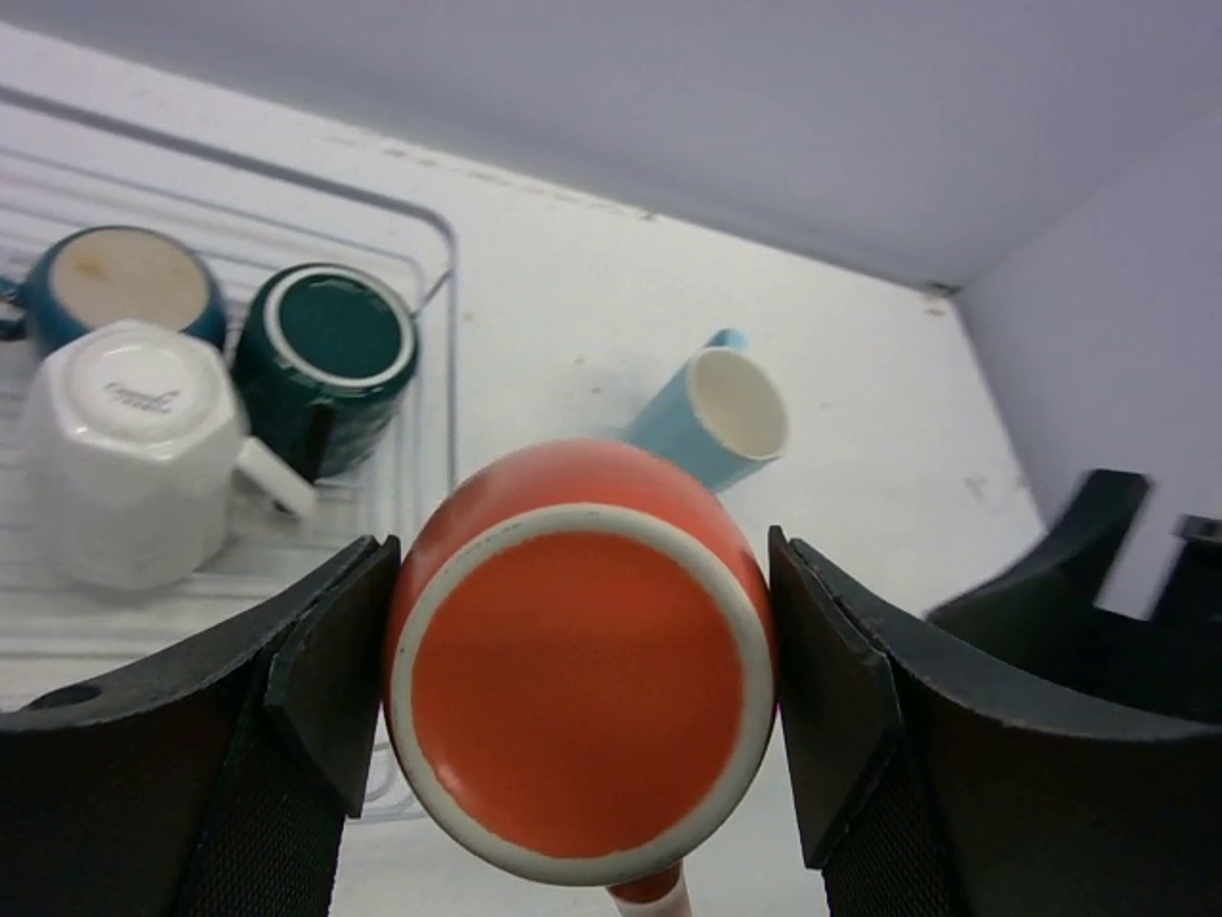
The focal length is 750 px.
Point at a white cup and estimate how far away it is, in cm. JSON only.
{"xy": [134, 421], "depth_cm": 26.6}
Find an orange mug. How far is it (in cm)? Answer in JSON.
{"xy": [579, 686], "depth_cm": 10.5}
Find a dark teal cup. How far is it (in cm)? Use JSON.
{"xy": [329, 348], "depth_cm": 35.1}
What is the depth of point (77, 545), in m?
0.303
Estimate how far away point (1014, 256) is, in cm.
90.2
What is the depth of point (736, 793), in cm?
10.8
